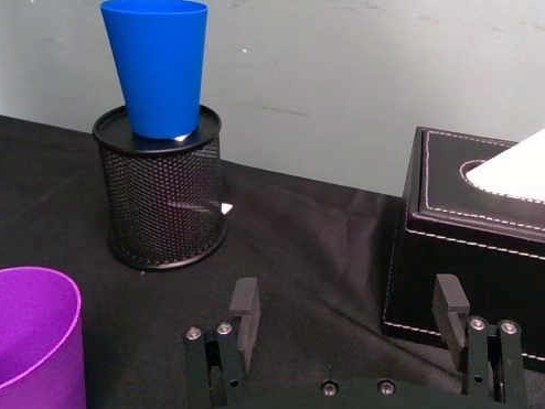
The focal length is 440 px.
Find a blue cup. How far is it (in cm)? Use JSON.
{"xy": [158, 65], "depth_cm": 25.6}
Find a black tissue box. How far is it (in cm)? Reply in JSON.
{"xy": [536, 260], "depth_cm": 22.2}
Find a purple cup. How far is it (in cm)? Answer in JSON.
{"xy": [12, 340], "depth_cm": 20.0}
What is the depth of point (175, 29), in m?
0.248
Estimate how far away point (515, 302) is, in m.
0.237
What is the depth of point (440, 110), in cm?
64.0
